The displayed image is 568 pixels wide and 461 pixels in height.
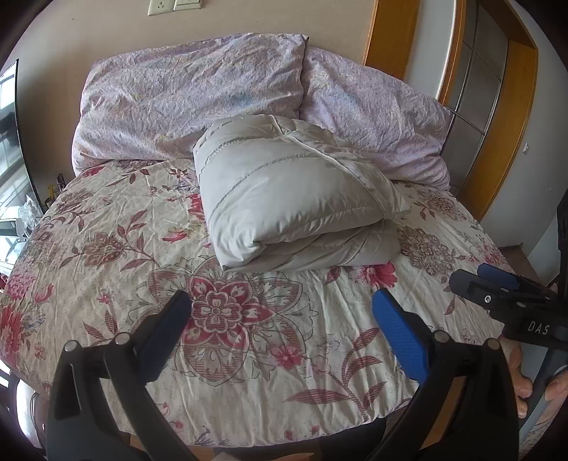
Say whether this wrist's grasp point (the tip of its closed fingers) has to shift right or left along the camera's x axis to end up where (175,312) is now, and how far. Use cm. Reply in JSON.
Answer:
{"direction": "left", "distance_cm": 5.0}

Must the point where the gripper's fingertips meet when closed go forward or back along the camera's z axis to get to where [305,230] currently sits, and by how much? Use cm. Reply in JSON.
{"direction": "forward", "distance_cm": 8.2}

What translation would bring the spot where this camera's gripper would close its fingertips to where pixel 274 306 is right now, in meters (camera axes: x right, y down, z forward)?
(-0.009, 0.048, 0.099)

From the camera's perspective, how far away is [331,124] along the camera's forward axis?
48.4cm

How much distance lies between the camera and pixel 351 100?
1.485 ft

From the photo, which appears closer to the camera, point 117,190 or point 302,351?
point 302,351

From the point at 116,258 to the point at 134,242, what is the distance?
0.04 meters

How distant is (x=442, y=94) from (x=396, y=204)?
729mm

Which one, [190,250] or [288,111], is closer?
[190,250]

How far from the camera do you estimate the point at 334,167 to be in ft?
0.84

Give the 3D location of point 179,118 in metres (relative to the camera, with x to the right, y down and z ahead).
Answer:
(-0.240, -0.261, 0.414)

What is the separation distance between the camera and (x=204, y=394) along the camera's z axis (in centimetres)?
14.7

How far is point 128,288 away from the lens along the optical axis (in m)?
0.21

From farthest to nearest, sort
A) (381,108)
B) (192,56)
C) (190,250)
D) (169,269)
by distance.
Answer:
(381,108)
(192,56)
(190,250)
(169,269)

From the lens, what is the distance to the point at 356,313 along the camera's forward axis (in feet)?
0.77

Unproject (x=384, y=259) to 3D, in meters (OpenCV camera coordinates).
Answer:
(0.147, 0.041, 0.292)

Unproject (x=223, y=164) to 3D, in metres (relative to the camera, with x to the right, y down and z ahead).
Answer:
(-0.076, -0.087, 0.264)

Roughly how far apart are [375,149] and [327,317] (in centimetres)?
47.4

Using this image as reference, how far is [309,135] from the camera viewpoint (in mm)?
343

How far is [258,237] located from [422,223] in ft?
1.29

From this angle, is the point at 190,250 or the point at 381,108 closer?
the point at 190,250

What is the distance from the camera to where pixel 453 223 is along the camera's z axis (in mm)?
452

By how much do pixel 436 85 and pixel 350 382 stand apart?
96.3 centimetres

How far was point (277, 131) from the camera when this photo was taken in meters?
0.33

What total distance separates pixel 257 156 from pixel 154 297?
0.684 feet

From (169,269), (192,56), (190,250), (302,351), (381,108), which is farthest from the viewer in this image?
(381,108)

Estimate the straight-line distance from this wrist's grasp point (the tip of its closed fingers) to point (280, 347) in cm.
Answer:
10.3
